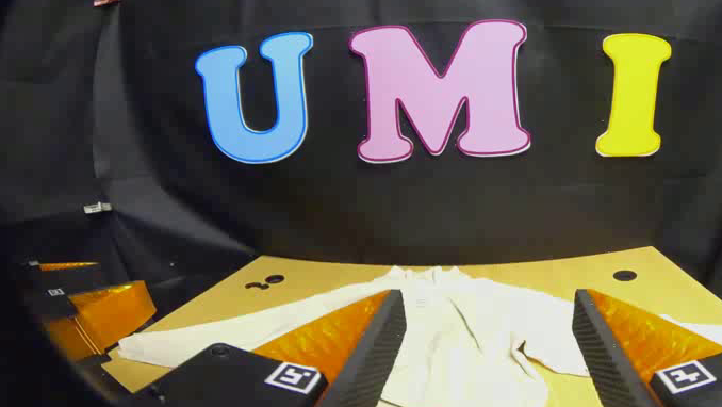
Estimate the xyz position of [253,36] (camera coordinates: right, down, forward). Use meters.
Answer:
(-0.277, -0.400, 0.676)

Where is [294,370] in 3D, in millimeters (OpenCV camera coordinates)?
(-25, 59, 95)

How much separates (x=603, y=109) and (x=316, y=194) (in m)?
0.71

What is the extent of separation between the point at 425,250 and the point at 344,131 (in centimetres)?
38.5

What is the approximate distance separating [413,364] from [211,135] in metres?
0.73

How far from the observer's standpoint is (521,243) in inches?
30.53

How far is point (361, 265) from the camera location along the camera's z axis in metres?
0.92

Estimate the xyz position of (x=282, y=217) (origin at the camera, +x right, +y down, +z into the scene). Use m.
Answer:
(-0.211, 0.048, 0.901)

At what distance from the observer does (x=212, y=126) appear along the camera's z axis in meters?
0.78

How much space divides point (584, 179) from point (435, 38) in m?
0.50

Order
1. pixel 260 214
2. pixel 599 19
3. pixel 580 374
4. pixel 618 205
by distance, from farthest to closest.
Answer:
pixel 260 214 → pixel 618 205 → pixel 599 19 → pixel 580 374

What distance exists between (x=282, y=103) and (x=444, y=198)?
0.44m

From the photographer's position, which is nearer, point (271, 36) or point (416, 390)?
point (416, 390)

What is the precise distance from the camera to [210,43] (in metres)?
0.67

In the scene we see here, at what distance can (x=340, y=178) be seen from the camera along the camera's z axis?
796mm

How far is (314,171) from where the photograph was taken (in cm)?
80.2

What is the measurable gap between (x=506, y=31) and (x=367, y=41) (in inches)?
11.74

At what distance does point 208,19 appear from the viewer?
639mm

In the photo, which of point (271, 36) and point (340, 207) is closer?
point (271, 36)

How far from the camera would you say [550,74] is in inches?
22.92

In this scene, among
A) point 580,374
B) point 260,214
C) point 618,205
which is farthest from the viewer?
point 260,214

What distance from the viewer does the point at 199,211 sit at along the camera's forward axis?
94.5 cm

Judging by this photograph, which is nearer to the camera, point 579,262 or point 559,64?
point 559,64
